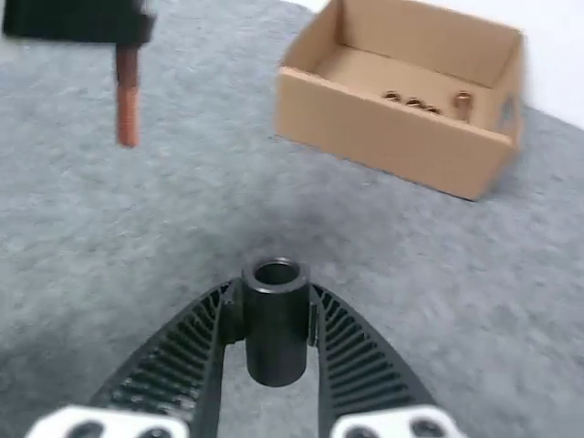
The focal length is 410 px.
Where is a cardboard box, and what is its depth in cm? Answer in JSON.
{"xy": [363, 49], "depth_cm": 47.3}
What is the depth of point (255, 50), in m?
0.46
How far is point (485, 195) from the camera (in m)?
0.35
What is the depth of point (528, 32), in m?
0.41
